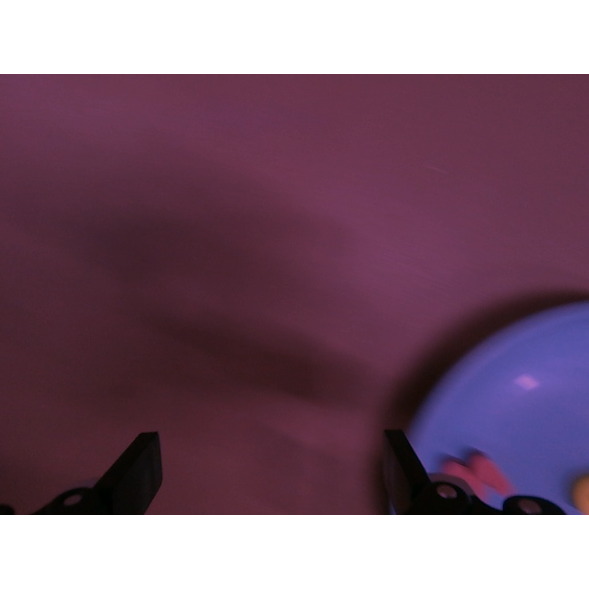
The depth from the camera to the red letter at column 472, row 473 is 19.7 centimetres.
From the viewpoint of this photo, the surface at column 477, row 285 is 19.4 centimetres away.
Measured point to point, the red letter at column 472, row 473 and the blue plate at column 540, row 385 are 5.9 centimetres apart.
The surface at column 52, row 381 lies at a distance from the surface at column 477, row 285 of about 23.0 centimetres.
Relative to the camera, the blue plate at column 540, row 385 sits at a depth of 19.6 centimetres.
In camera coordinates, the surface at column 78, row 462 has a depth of 20.7 centimetres.
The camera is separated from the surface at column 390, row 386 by 20.1 centimetres.
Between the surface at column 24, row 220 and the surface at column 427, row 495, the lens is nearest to the surface at column 427, row 495.
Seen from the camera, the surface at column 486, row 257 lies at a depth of 19.2 centimetres.
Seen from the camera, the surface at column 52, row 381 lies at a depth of 20.1 centimetres.
